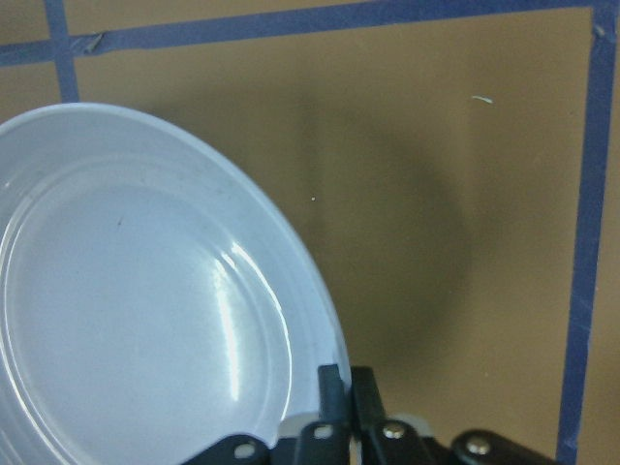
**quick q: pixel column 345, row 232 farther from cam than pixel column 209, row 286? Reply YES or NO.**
YES

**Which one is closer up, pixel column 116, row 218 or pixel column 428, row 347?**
pixel column 116, row 218

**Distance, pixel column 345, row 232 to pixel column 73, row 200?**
11.8cm

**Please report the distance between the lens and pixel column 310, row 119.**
20.6cm

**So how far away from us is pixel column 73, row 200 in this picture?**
18.1cm

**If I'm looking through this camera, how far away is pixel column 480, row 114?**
19.4cm

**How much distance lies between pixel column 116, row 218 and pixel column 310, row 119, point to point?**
9.4cm

